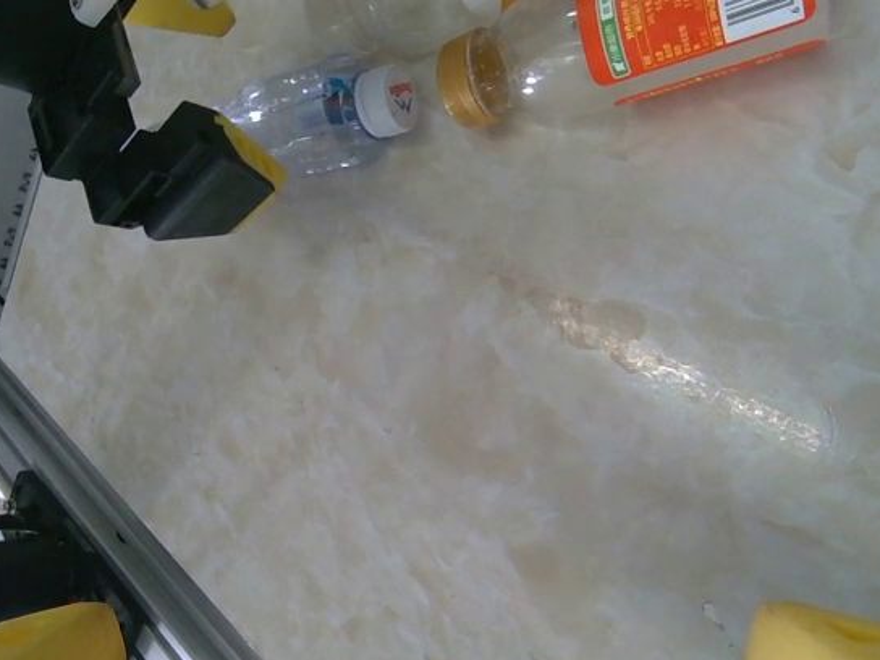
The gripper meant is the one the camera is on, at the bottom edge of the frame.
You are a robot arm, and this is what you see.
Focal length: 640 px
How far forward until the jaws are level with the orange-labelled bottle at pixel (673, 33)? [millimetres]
Approx. 188 millimetres.
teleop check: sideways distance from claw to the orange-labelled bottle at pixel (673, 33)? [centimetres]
Looks like 8.6 centimetres right.
